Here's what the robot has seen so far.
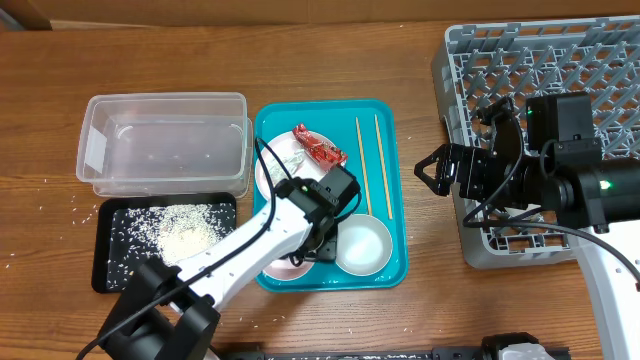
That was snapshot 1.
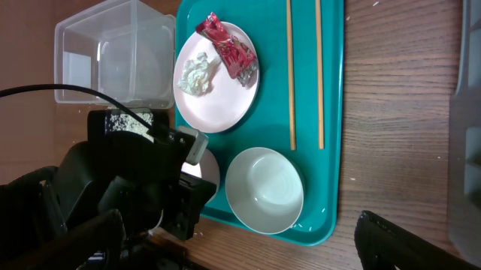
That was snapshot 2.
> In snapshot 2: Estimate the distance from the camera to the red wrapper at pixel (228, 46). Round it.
about 15 inches
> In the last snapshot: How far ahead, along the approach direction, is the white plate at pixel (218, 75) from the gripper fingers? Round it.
about 14 inches
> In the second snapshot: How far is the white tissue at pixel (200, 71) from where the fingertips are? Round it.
about 15 inches
